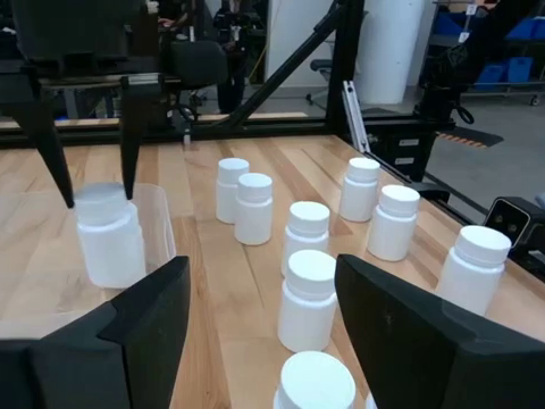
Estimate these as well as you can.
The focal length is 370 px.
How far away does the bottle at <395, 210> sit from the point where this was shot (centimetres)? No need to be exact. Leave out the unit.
35
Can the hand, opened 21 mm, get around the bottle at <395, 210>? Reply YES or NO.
NO.
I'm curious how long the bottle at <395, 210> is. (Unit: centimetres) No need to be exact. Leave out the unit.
8
